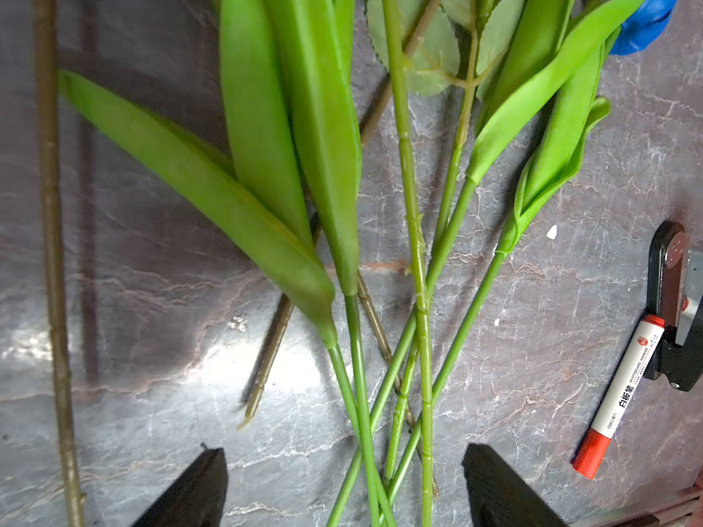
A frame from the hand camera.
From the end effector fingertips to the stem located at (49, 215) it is 4 inches.
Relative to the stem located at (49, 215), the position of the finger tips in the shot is lower.
